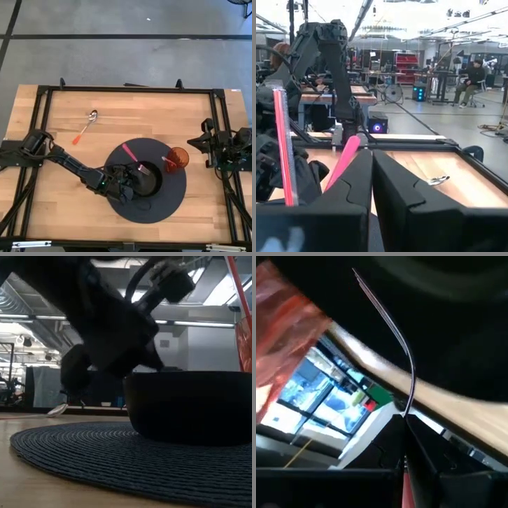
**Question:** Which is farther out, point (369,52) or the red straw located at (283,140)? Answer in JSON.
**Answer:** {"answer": "point (369,52)"}

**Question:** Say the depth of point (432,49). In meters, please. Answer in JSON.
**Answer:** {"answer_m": 4.42}

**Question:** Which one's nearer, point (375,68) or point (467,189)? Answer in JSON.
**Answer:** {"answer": "point (467,189)"}

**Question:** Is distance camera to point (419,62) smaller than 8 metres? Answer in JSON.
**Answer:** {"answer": true}

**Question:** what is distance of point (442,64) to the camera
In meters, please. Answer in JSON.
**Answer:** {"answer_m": 4.49}

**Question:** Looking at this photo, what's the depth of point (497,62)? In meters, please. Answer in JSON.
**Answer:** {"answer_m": 4.60}

